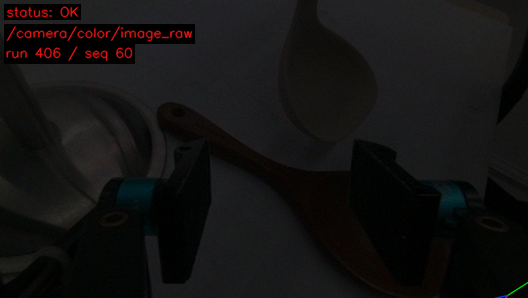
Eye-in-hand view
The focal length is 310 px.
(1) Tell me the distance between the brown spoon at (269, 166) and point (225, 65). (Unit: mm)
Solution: 126 mm.
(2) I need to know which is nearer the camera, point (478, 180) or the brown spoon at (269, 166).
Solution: The brown spoon at (269, 166).
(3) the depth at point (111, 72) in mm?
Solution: 257 mm.
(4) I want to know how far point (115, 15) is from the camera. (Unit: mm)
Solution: 310 mm.
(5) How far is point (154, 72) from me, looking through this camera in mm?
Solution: 265 mm.
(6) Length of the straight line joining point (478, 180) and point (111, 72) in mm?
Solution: 309 mm.
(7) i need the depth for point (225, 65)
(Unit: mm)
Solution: 287 mm.
